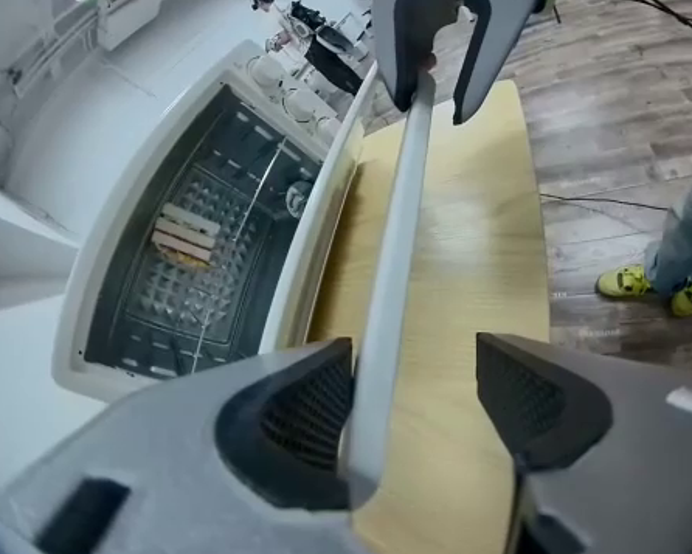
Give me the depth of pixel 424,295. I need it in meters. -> about 0.229 meters
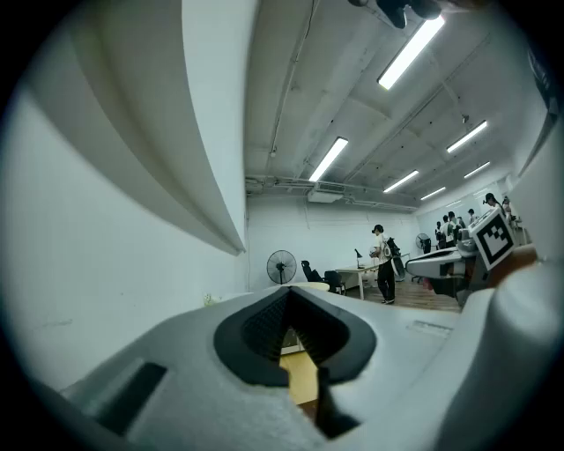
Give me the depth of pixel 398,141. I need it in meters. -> about 2.309 meters
